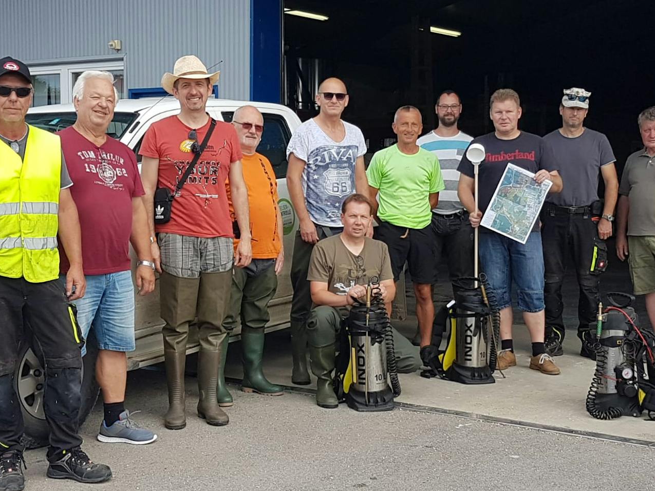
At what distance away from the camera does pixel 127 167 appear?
504 centimetres

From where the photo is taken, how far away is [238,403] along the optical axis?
6.25 m

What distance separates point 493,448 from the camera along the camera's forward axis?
5.26 m

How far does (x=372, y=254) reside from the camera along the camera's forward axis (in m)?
6.36

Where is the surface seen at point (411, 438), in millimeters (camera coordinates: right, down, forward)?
(478, 1102, 5445)

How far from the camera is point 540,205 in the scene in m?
6.94

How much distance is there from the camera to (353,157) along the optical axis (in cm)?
672

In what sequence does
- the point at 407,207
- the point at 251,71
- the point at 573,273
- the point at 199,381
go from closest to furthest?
the point at 199,381
the point at 407,207
the point at 251,71
the point at 573,273

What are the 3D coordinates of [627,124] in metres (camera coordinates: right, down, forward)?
(8.66, -3.51, 27.54)

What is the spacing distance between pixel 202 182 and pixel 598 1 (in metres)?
15.8

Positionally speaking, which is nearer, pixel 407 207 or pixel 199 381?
pixel 199 381

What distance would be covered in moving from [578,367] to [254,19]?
4857mm

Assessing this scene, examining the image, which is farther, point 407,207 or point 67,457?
point 407,207

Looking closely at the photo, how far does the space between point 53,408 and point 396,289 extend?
3055mm

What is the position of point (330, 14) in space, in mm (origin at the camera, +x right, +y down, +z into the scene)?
(61, -4604, 19000)

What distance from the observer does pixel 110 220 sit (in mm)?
4927

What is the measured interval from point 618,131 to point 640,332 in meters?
22.9

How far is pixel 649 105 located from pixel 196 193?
894 inches

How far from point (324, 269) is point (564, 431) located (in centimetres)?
181

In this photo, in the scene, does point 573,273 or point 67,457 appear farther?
point 573,273

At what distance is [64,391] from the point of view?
469 centimetres

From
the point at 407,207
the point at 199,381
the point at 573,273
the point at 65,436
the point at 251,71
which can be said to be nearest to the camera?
the point at 65,436

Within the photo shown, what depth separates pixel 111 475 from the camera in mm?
4755
